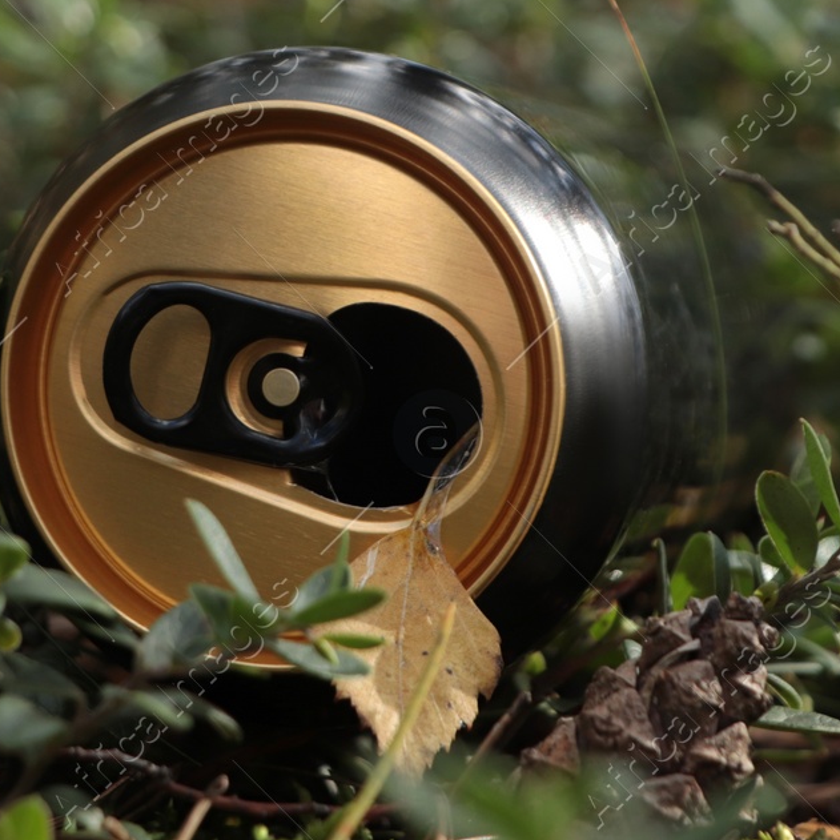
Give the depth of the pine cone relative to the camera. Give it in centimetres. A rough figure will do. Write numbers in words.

seventeen centimetres

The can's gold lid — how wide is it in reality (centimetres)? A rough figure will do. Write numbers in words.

five centimetres

